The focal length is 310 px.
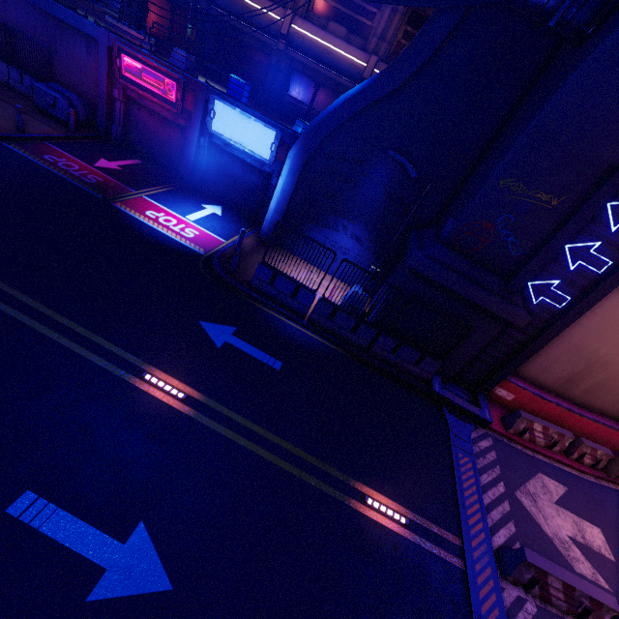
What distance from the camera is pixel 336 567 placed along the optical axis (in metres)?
6.24

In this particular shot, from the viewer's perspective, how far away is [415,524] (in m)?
7.61

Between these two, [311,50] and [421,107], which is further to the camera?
[311,50]

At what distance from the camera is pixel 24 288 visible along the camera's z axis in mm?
8102

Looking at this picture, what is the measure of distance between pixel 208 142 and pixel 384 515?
17.7 m

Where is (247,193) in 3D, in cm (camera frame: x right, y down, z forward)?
(-348, -645, 1727)

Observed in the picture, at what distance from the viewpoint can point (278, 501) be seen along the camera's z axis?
672cm

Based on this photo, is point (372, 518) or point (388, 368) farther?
point (388, 368)

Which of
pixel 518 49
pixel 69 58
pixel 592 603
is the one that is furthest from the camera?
pixel 69 58

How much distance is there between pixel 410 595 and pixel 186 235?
44.3 ft

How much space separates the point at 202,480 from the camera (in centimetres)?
643

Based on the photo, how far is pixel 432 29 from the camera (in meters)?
9.98

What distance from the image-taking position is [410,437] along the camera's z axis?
9719 millimetres

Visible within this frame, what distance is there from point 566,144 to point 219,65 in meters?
20.2

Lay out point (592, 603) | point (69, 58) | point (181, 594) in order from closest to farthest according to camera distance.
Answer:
point (181, 594) < point (592, 603) < point (69, 58)

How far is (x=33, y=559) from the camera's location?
4.69m

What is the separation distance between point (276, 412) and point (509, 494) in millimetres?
7799

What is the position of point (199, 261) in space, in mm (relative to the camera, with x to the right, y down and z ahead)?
(-4314, -1882, 12164)

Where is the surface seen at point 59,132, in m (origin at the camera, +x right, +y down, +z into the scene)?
(-12.24, -8.69, 15.15)

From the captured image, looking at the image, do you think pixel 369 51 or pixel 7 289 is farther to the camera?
pixel 369 51

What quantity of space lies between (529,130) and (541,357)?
8275mm

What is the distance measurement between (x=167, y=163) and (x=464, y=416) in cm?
1953

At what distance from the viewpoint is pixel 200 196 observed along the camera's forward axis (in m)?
16.6
